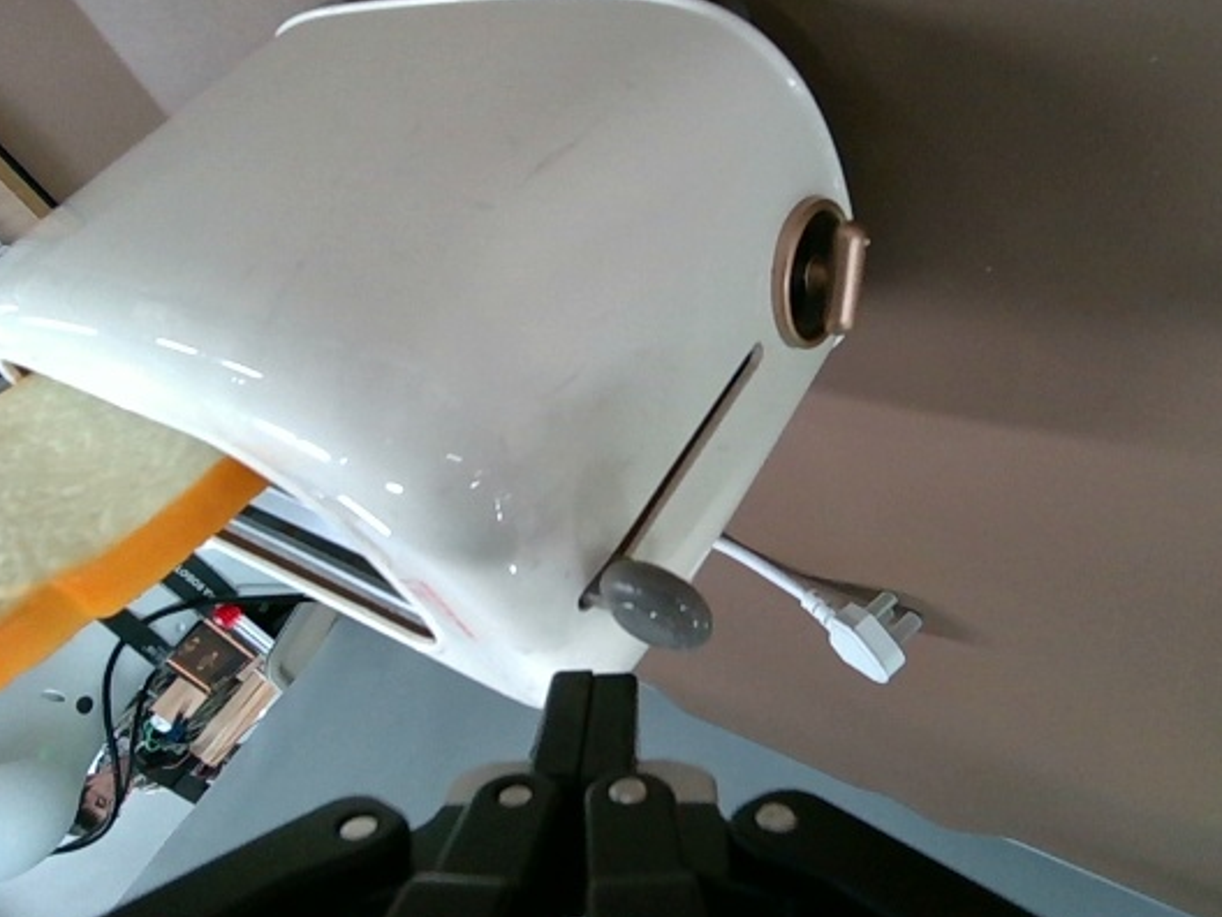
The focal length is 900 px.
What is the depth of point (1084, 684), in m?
0.393
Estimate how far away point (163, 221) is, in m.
0.214
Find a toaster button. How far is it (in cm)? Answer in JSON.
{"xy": [658, 600], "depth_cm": 17.1}
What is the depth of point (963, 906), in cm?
8.6
